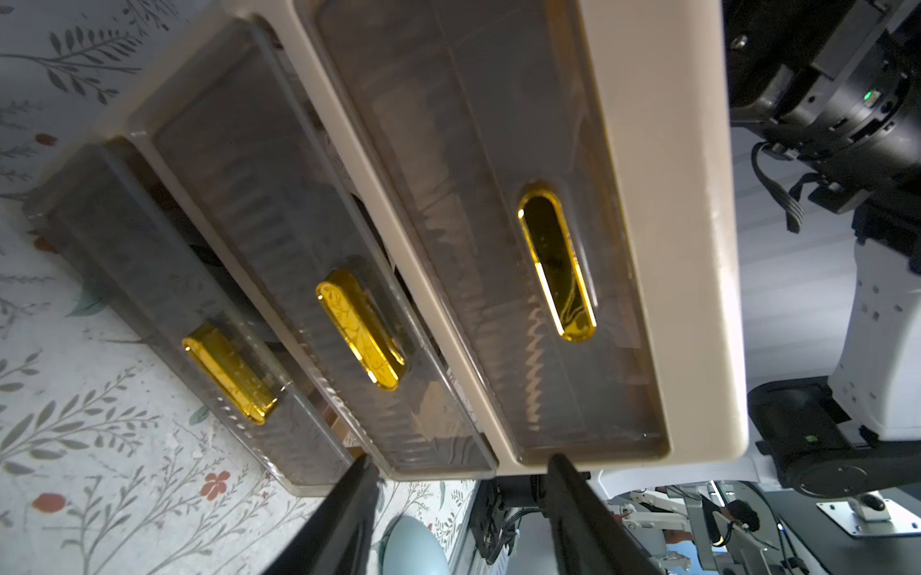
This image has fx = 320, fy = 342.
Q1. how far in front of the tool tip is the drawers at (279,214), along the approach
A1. Something like 0.049 metres.

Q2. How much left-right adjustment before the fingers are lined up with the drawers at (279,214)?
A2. Looks like 0.063 metres to the left.

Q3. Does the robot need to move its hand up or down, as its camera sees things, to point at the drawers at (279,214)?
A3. In the picture, up.

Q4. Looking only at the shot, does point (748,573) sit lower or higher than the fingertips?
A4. Point (748,573) is lower in the shot.

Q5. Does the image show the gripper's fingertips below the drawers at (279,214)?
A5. Yes.

